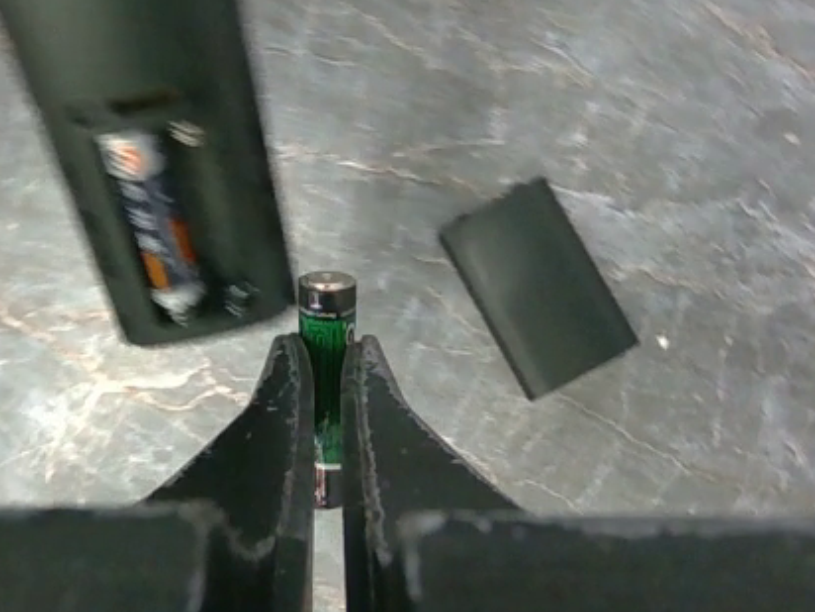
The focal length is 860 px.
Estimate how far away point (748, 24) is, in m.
0.269
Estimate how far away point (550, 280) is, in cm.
27.2
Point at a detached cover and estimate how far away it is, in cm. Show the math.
Position in the image: (517, 254)
Edge pixels: (490, 202), (584, 372)
Apparent span = sqrt((584 - 490)**2 + (372 - 202)**2) = 194 px
Actual span ~ 6.1 cm
Depth = focal length * actual span / apparent span = 860 * 6.1 / 194 = 27.0 cm
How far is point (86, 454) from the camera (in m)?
0.299
